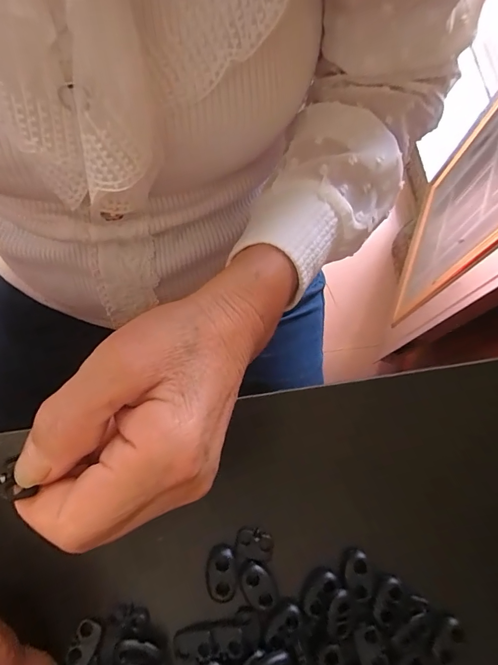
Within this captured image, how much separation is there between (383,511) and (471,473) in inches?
5.96

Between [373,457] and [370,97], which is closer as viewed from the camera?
[370,97]

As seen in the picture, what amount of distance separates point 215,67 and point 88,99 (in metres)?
0.063

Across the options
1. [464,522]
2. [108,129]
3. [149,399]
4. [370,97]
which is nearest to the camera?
[149,399]

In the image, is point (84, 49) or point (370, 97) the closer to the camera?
point (84, 49)

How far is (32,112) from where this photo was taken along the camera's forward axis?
0.171 metres

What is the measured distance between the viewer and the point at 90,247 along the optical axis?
0.966 feet

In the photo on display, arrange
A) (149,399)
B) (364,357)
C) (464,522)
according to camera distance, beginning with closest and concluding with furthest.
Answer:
(149,399) → (464,522) → (364,357)

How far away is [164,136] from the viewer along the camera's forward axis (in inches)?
8.25

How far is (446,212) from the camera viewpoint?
31.11 inches

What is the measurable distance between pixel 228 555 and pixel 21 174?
0.232 m

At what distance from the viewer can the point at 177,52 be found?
181mm

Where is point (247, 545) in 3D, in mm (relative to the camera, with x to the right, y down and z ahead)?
(-1, 104, 189)

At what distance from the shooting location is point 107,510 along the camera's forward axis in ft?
0.416

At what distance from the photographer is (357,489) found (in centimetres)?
60.4

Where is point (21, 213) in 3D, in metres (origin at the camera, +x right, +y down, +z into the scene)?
(-0.161, -0.085, 0.272)

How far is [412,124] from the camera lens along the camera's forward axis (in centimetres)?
23.8

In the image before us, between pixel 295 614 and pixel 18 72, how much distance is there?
0.876 feet

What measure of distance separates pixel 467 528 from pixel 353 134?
1.587ft

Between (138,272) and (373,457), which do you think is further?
(373,457)

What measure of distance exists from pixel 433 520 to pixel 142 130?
564 millimetres

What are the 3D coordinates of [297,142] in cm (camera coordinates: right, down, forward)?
(3.0, -11.9, 24.1)

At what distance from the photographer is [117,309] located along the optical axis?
0.336 m
